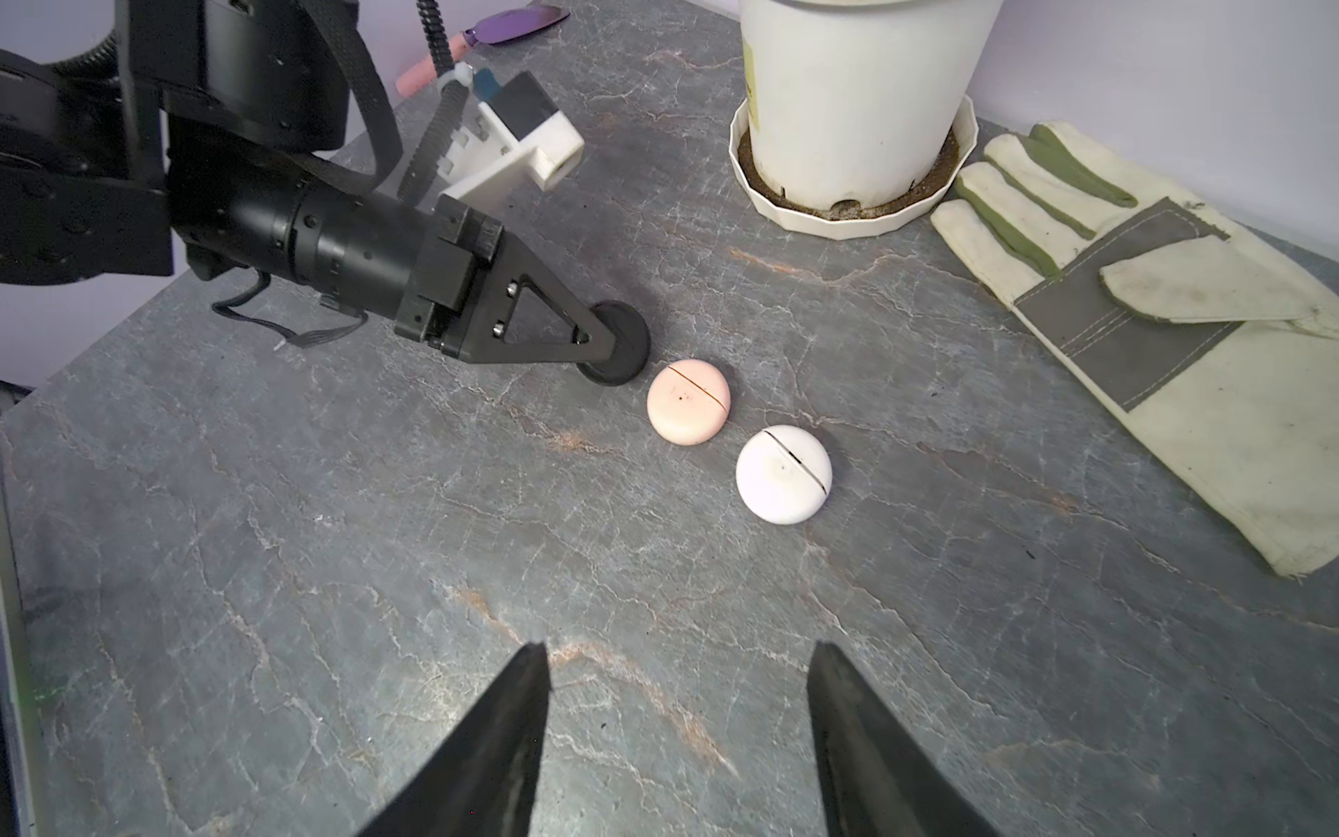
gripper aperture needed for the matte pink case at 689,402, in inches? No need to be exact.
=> Maybe 2in.
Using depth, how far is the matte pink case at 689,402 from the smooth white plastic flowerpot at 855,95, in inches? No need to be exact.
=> Roughly 7in.
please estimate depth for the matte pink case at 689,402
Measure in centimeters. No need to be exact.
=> About 27cm from the camera.
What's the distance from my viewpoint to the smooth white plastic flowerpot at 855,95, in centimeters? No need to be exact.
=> That's 25cm.
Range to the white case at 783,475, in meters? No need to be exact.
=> It's 0.24m away.
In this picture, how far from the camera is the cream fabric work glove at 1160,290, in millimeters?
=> I'd say 256mm.
